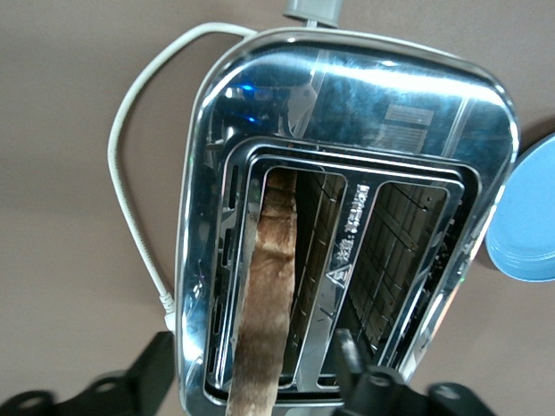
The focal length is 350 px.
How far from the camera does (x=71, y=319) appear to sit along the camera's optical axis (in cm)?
38.5

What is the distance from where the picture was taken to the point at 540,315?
18.98 inches

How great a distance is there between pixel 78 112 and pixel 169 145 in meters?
0.078

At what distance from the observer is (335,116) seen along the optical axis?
0.451ft

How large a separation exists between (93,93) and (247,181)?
21.5cm

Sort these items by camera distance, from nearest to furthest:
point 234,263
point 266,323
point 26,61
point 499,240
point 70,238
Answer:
1. point 266,323
2. point 234,263
3. point 26,61
4. point 70,238
5. point 499,240

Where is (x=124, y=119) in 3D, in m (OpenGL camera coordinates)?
(-0.133, 0.077, -0.299)

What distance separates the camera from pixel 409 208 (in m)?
0.182

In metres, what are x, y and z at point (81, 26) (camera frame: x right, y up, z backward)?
(-0.151, 0.140, -0.267)

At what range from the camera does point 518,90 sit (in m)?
0.334

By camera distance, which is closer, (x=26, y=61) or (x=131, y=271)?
(x=26, y=61)

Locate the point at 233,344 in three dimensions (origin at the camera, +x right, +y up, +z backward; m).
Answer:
(-0.024, -0.074, -0.188)

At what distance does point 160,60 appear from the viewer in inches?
11.05

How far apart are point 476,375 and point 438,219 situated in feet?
1.605

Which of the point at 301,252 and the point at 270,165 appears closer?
the point at 270,165

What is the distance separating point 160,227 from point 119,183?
5.8 cm

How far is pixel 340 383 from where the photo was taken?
0.451 feet

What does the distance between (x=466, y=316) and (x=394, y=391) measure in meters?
0.431

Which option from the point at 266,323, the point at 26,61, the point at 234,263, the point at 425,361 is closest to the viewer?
the point at 266,323

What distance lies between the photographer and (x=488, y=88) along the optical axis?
0.141 metres

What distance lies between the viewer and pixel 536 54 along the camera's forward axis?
1.054 feet

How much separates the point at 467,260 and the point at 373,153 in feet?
0.294

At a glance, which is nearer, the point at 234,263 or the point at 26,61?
the point at 234,263
